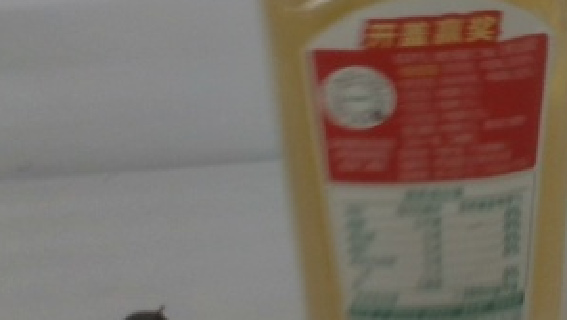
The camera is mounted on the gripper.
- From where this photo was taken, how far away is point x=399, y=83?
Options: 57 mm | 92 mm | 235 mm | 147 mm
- 147 mm
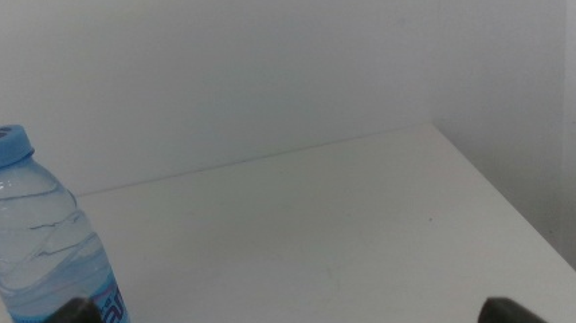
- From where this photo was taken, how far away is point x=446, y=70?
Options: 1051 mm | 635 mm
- 635 mm
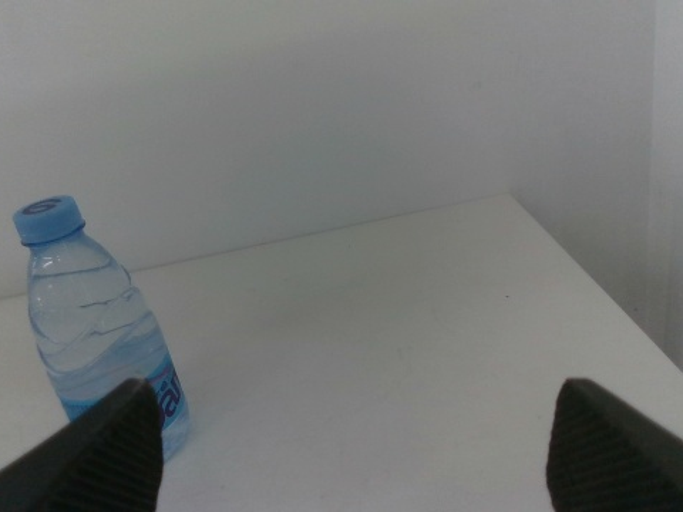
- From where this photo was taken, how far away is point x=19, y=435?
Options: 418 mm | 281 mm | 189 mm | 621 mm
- 418 mm
